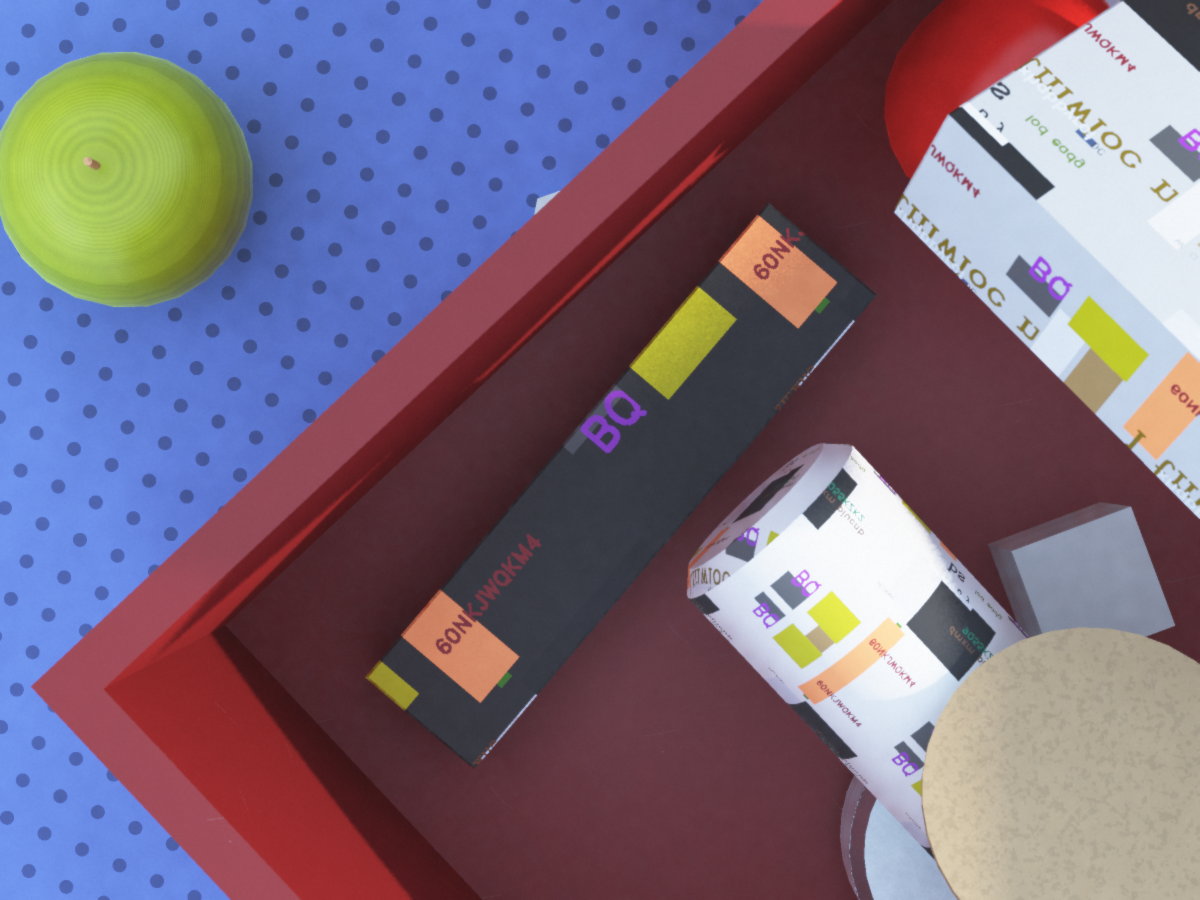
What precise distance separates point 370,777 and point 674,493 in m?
0.143

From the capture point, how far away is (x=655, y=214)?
0.645 m

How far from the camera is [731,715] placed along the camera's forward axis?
2.236ft

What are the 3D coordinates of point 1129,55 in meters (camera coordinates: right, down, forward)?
(0.132, -0.098, 0.515)

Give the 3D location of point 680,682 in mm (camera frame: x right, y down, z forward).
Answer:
(27, 77, 681)

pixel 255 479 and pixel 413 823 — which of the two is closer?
pixel 255 479

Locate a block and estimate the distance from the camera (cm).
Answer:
(1082,574), 64.2 cm

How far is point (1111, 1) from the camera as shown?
621mm

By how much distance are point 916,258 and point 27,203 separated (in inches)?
11.12

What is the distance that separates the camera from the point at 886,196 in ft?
2.230

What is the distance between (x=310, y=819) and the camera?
0.581m

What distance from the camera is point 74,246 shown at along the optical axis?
0.617m

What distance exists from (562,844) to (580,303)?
179mm

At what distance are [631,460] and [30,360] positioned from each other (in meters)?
0.205

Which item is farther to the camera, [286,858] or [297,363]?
[297,363]

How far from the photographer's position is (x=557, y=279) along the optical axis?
1.820 feet

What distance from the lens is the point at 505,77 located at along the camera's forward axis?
2.239 ft
